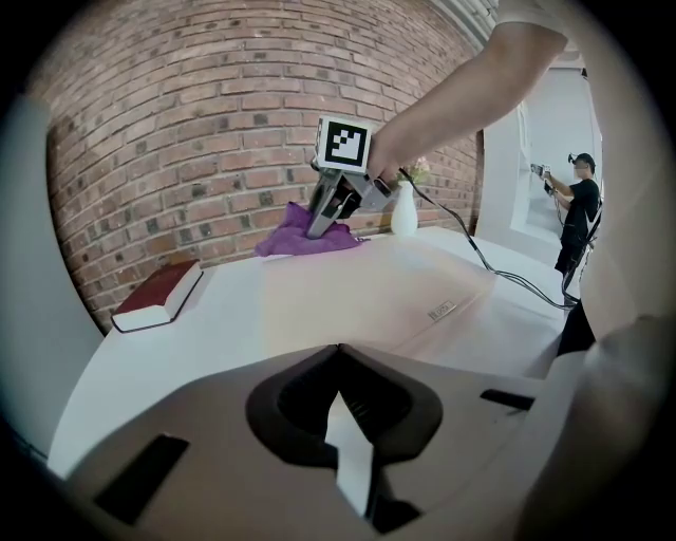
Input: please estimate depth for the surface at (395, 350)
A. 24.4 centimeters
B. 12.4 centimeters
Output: B
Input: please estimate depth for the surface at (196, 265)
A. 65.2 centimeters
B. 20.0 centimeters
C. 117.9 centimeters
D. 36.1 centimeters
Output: D
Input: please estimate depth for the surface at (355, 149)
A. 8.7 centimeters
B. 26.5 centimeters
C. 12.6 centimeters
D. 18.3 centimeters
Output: D
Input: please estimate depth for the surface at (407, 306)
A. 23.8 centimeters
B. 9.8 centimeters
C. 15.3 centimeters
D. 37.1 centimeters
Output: C
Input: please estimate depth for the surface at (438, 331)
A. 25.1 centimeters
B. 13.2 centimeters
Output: B
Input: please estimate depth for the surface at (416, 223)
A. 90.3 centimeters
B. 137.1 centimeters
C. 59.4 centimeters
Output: C
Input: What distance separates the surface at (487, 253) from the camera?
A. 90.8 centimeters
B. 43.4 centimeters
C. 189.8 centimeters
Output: B
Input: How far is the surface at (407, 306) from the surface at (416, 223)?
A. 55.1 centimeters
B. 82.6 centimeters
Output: A
